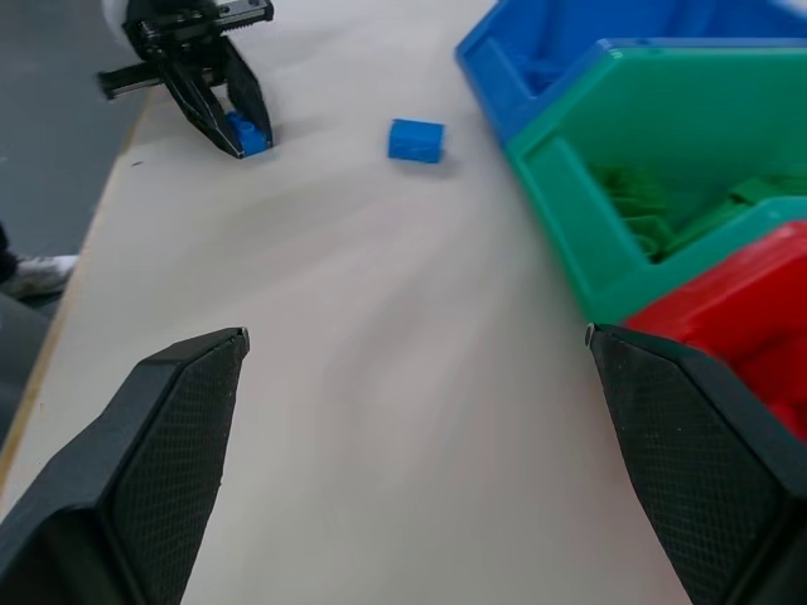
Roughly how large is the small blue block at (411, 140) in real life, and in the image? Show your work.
Actual size ≈ 3.0 cm
Edge pixels: (390, 138), (442, 144)
Apparent size = √((442 - 390)² + (144 - 138)²) = 52 px
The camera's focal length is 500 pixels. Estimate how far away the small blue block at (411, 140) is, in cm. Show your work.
Distance from the camera = focal length × actual size / apparent size = 500 × 3.0 / 52 = 28.8 cm
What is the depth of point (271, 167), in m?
0.284
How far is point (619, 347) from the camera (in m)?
0.091
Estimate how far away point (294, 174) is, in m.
0.282
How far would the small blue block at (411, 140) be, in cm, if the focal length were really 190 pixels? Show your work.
Distance from the camera = focal length × actual size / apparent size = 190 × 3.0 / 52 = 11.0 cm
